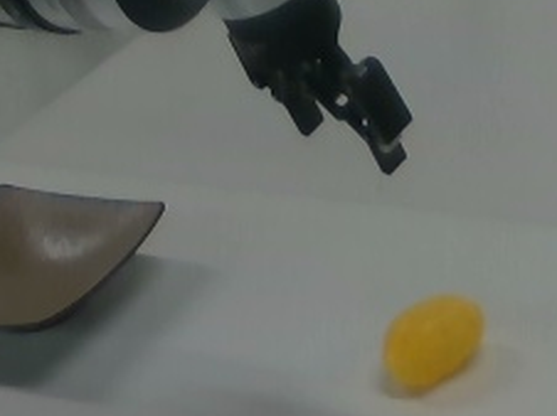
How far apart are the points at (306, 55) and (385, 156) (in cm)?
10.4
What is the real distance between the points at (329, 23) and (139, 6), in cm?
18.8
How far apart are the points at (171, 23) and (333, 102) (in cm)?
18.9
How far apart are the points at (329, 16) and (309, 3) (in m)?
0.023
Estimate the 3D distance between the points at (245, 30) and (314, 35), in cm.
4.6
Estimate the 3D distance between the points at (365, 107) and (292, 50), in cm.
6.2
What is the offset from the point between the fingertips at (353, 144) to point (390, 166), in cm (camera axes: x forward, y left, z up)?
-4.0, -2.6, -2.0
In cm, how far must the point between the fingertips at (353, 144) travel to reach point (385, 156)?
5.4
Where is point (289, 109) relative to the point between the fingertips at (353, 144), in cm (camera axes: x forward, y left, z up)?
0.5, 4.8, 2.6
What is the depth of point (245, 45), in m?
1.001
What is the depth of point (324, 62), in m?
1.009
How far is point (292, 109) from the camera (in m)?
1.117
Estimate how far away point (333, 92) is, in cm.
103.2
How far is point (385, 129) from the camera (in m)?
1.020
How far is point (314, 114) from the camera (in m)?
1.134
